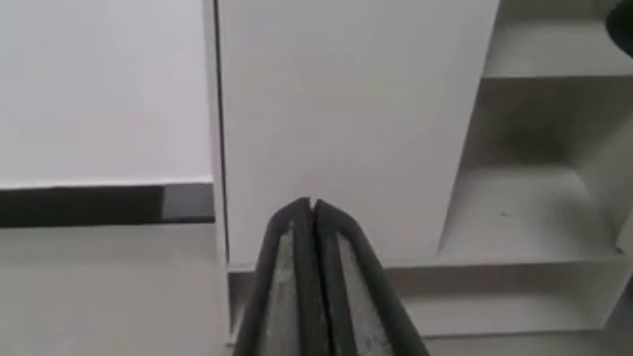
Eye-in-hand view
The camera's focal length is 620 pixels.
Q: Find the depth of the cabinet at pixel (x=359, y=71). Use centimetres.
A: Roughly 61.5 cm.
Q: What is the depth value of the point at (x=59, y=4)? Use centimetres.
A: About 81.2 cm from the camera.
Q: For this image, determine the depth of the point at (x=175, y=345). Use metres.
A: Maybe 0.813 m.
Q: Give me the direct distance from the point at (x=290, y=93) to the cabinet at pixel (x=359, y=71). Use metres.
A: Around 0.069 m, point to point.
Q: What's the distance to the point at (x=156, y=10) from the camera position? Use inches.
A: 32.8 in or so.
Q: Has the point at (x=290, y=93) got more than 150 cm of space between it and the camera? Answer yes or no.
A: No.
